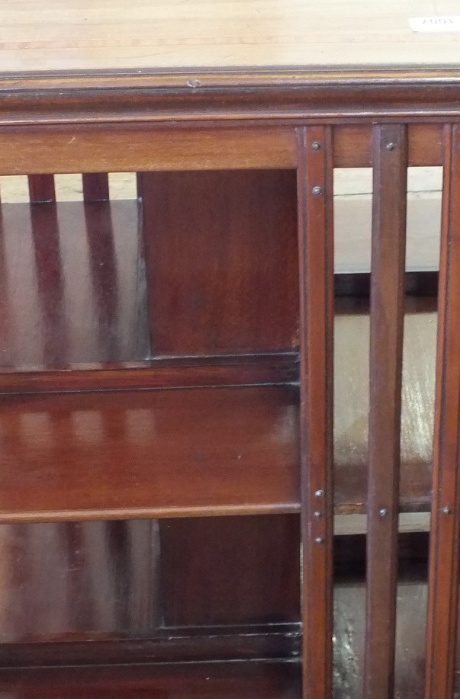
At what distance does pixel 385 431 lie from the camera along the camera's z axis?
1157 mm

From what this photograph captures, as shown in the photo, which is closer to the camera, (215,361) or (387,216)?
(387,216)

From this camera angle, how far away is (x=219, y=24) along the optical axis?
1.09m

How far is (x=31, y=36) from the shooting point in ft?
3.55

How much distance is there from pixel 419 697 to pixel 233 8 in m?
0.72

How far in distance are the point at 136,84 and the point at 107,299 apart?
0.46 m

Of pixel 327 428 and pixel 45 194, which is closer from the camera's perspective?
pixel 327 428

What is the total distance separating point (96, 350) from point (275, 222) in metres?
0.22

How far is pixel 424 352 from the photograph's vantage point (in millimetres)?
1422

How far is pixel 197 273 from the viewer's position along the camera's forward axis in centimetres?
130

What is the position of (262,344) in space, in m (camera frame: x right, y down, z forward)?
(0.03, 0.00, 1.33)

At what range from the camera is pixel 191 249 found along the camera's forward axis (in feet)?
4.23

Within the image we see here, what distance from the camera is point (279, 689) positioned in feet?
4.71

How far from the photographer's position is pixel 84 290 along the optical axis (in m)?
1.48

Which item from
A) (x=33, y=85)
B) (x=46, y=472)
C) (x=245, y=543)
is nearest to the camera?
(x=33, y=85)

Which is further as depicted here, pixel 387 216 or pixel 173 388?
pixel 173 388

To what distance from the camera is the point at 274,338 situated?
52.3 inches

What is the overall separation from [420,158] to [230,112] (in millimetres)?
150

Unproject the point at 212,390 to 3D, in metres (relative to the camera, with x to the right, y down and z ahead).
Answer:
(-0.02, 0.04, 1.31)

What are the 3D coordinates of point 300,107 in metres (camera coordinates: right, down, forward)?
(0.05, -0.18, 1.03)

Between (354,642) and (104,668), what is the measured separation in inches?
10.5

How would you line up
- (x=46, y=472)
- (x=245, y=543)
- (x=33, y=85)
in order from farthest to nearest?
(x=245, y=543)
(x=46, y=472)
(x=33, y=85)

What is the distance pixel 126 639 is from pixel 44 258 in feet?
1.38
